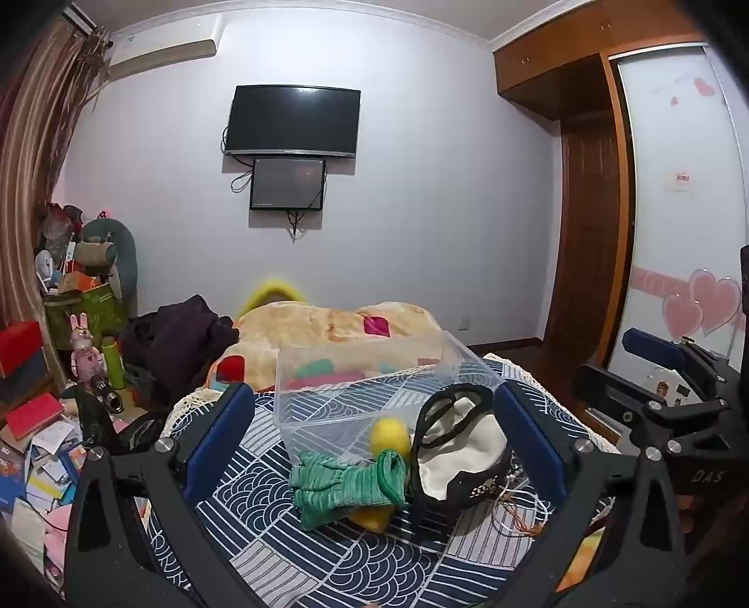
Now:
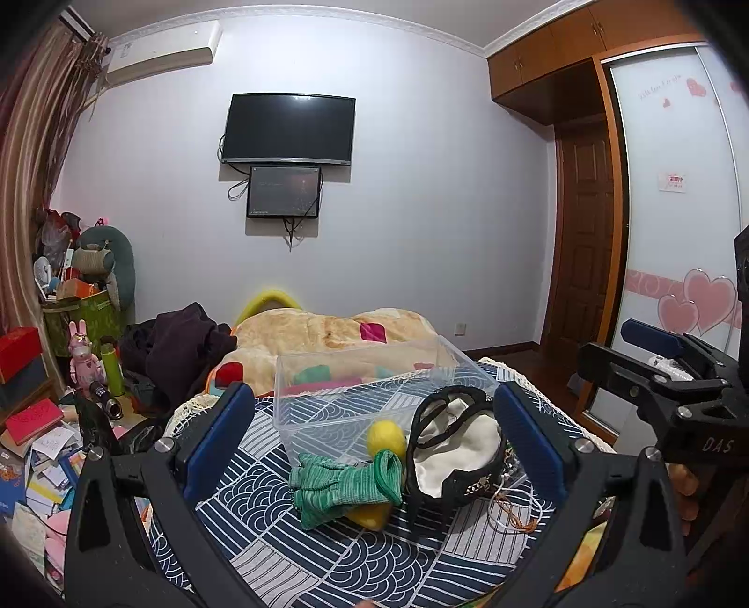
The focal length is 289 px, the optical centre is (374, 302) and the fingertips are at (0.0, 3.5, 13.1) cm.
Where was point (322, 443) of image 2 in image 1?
[324, 440]
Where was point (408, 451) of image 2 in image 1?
[412, 451]
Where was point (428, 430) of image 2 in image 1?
[433, 429]
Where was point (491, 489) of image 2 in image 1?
[496, 491]
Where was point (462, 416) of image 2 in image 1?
[469, 415]
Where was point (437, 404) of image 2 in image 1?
[443, 402]
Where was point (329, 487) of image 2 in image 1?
[330, 487]
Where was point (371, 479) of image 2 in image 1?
[374, 480]
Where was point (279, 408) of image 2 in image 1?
[280, 404]
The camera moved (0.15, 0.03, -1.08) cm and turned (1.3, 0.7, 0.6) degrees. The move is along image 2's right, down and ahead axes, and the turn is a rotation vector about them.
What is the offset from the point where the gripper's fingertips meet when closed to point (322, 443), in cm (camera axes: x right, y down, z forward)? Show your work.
Match in image 1: (324, 440)
Lens distortion: too large to triangulate
Estimated depth: about 26.5 cm
Right of the camera: about -5.3 cm
Down from the camera: about 14.3 cm
Offset = (right, down, depth) - fingertips = (-5.3, 14.3, 26.5) - (0.0, 3.5, 13.1) = (-5.3, 10.8, 13.4) cm
Would the fingertips close on that exact spot? no
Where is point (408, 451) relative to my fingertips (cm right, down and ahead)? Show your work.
Match in image 1: (412, 451)
Lens distortion: too large to triangulate
Estimated depth: about 24.1 cm
Right of the camera: about 3.1 cm
Down from the camera: about 13.8 cm
Offset = (right, down, depth) - fingertips = (3.1, 13.8, 24.1) - (0.0, 3.5, 13.1) = (3.1, 10.3, 11.0) cm
Would the fingertips close on that exact spot? no
